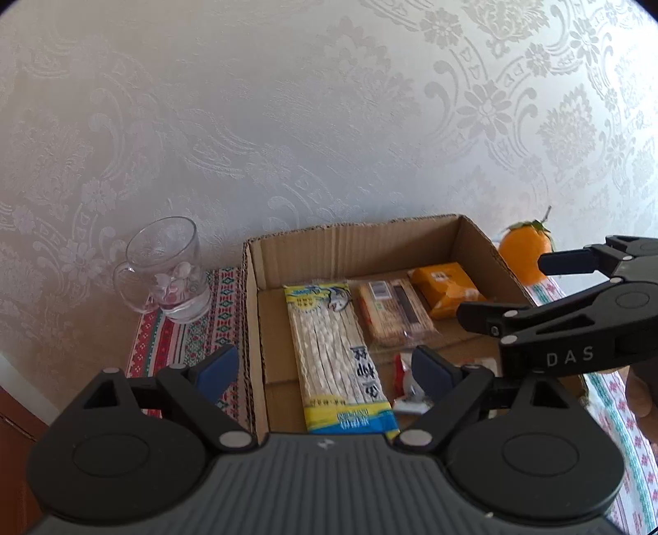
Q: When you look at this picture and think about how far things are from the camera, which would you say is nearer, the open cardboard box @ [354, 251] or the small red-and-white wrapper @ [405, 387]?
A: small red-and-white wrapper
Q: Checking: how far is the leaf @ [535, 225] from my camera right now, in inches? Number only.
A: 12.7
Q: Judge whether the brown biscuit pack @ [391, 313] lies more than 6 inches away from the camera. (Y/N)
A: Y.
Q: How far away does the patterned cloth @ [185, 338] sit from the point where this was shot, in inches? Number only.
A: 11.8
Q: Okay, the point at [352, 220] versus the orange snack pack @ [446, 286]: which one's closer to the camera?
A: orange snack pack @ [446, 286]
Q: Please tell me the depth of the long yellow-and-white noodle pack @ [337, 354] as seen from the camera. Give it in inches. Number only.
A: 10.0
